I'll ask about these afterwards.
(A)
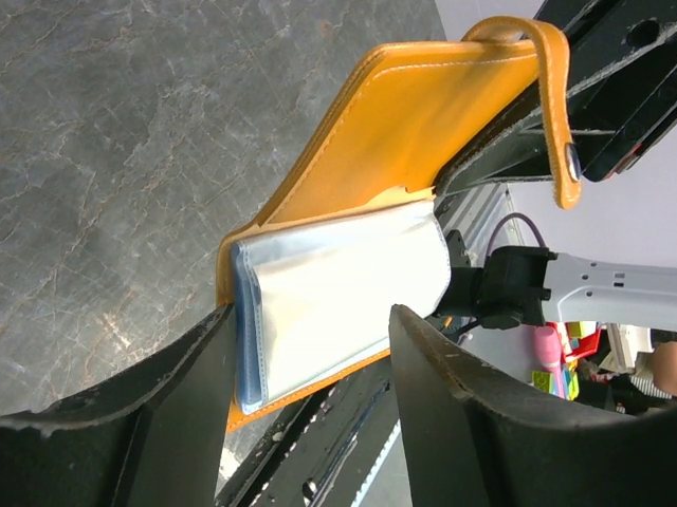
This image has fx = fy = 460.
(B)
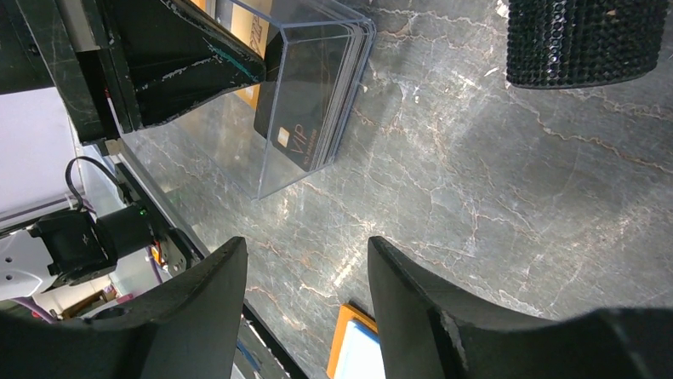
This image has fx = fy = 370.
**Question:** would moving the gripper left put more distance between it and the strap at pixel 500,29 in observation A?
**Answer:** Yes

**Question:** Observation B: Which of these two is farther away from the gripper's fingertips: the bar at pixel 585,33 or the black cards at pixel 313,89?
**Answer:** bar

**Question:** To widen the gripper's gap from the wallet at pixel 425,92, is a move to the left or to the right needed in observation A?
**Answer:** left

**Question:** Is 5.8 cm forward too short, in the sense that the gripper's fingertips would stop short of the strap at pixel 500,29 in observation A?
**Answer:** No

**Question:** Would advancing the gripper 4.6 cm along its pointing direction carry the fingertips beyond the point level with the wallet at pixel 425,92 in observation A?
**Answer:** Yes

